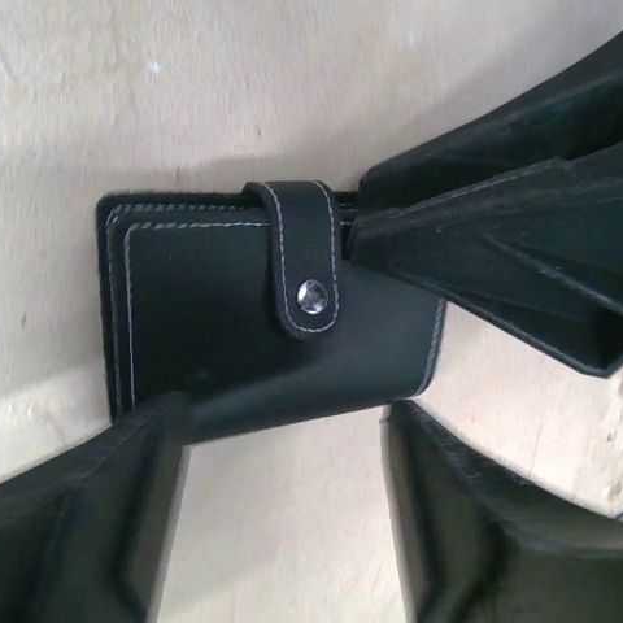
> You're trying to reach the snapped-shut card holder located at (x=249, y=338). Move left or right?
left
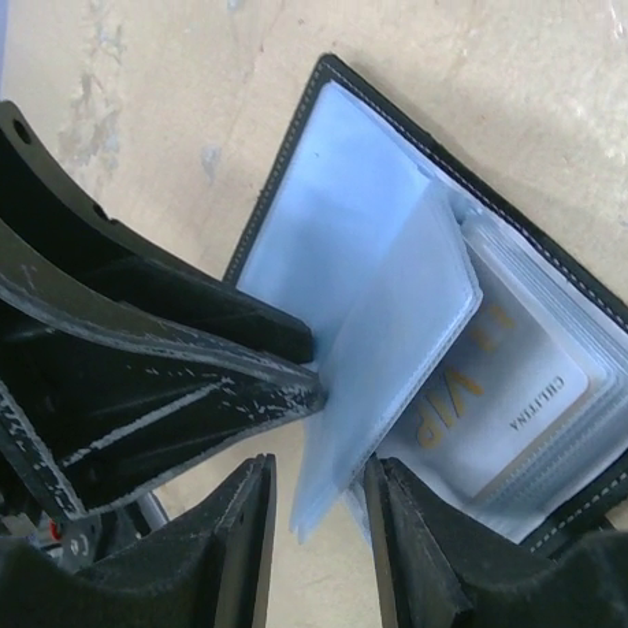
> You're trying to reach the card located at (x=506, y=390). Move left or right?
right
